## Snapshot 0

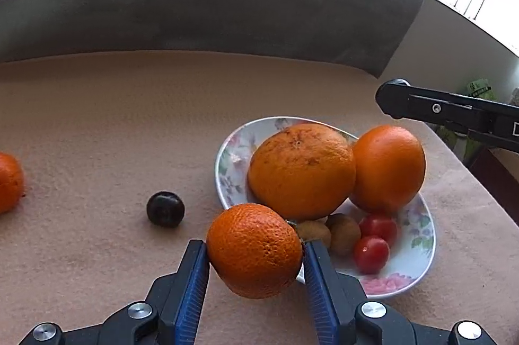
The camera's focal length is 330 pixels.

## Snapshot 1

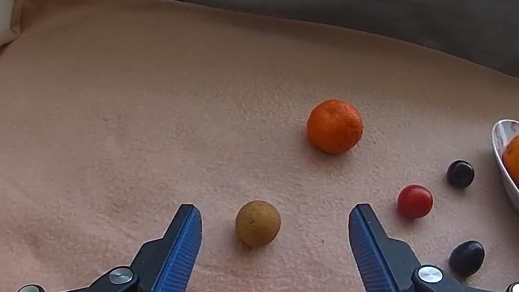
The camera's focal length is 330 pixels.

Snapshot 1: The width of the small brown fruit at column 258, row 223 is 1.0 inches.
